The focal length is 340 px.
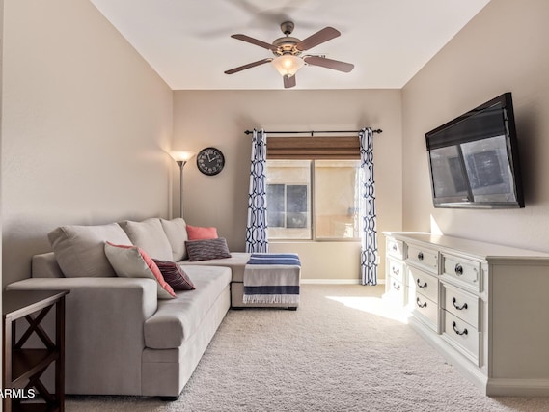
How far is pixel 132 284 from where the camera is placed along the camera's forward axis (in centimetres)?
197

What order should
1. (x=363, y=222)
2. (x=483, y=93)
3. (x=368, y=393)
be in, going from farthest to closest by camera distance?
(x=363, y=222) → (x=483, y=93) → (x=368, y=393)

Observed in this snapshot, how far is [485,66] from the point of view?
2.97m

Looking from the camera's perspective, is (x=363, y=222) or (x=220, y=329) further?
(x=363, y=222)

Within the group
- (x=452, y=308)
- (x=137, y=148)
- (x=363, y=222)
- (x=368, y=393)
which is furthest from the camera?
(x=363, y=222)

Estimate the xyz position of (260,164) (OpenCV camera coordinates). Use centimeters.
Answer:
(-21, -59, 491)

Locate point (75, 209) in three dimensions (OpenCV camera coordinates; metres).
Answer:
(-1.55, 0.03, 2.69)

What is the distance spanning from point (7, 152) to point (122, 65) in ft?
5.95

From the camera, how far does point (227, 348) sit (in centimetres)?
266

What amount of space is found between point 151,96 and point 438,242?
3.62m

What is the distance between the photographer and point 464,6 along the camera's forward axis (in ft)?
9.70

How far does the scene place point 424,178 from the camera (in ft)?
13.9

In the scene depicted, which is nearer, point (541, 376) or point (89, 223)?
point (541, 376)

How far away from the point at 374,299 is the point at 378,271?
3.26ft

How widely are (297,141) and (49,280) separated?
144 inches

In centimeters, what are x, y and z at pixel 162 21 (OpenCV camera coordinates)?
(-104, -171, 319)

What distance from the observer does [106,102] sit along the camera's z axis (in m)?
3.16

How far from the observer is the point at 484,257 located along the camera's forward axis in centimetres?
207

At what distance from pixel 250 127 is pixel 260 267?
91.4 inches

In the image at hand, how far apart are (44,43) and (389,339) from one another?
3.42m

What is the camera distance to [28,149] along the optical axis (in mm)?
2202

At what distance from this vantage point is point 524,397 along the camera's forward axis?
2015 millimetres

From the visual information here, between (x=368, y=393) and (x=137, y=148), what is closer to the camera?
(x=368, y=393)
